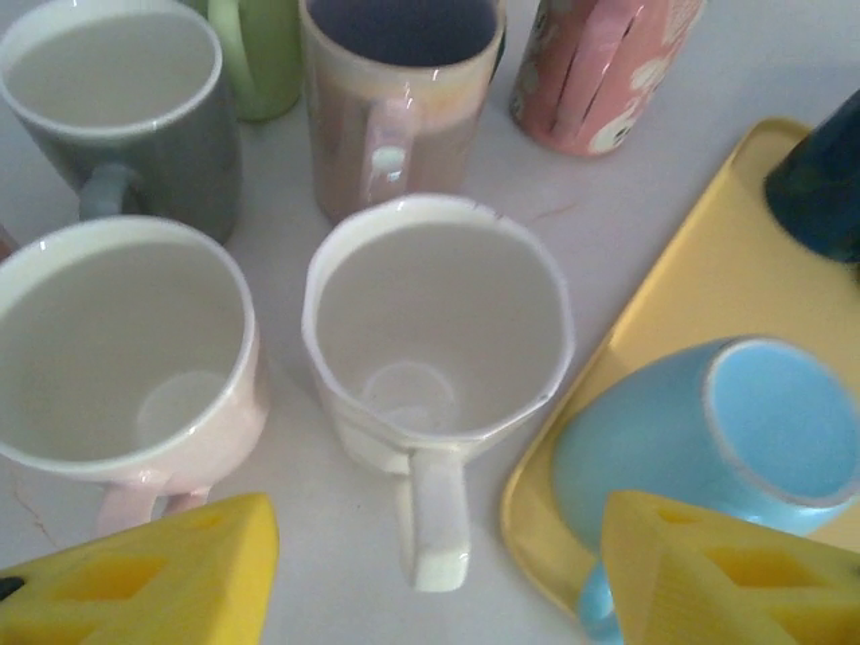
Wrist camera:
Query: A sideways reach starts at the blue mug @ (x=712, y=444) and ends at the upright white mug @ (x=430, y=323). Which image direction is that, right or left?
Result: left
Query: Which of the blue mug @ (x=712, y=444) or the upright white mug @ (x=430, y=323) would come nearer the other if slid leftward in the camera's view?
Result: the blue mug
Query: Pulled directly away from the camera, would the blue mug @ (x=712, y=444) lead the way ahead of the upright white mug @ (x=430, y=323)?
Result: no
